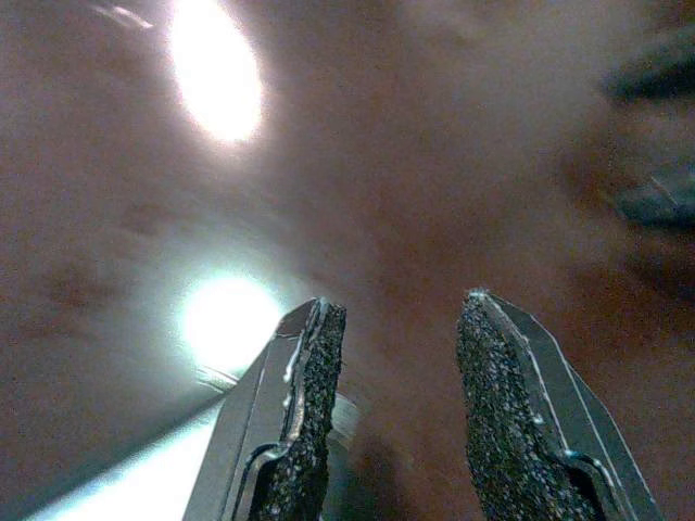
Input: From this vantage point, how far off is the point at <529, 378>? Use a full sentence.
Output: The distance from the camera to the point at <529, 378> is 74 millimetres.
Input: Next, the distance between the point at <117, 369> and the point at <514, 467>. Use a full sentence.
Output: From the point at <117, 369> to the point at <514, 467> it is 123 millimetres.
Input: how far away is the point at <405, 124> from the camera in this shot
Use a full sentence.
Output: Measured from the camera, the point at <405, 124> is 208 millimetres away.
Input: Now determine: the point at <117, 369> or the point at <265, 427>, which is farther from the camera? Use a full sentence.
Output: Of the point at <117, 369> and the point at <265, 427>, the camera is farther from the point at <117, 369>.
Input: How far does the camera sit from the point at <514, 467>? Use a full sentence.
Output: The point at <514, 467> is at a depth of 71 millimetres.
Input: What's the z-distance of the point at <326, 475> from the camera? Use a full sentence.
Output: In this image, the depth of the point at <326, 475> is roughly 77 millimetres.
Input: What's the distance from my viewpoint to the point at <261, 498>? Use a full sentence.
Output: From the lens, the point at <261, 498> is about 61 millimetres away.
